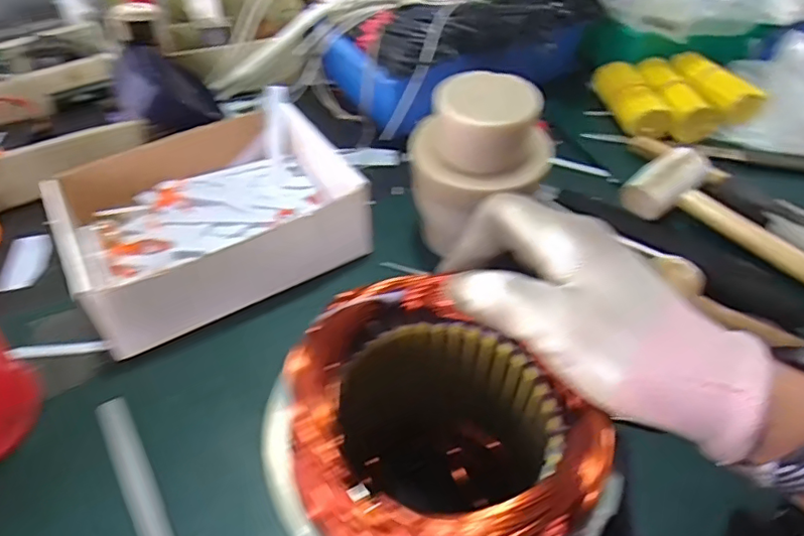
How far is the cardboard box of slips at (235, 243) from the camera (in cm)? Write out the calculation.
Edges: (68, 290), (357, 170)
Physical size ≈ 28.8 cm
Size in the image = √((357 - 68)² + (290 - 170)²) = 313 px
Focal length ≈ 560 px
Distance from the camera = focal length × physical size / size in the image = 560 × 28.8 / 313 = 51.5 cm
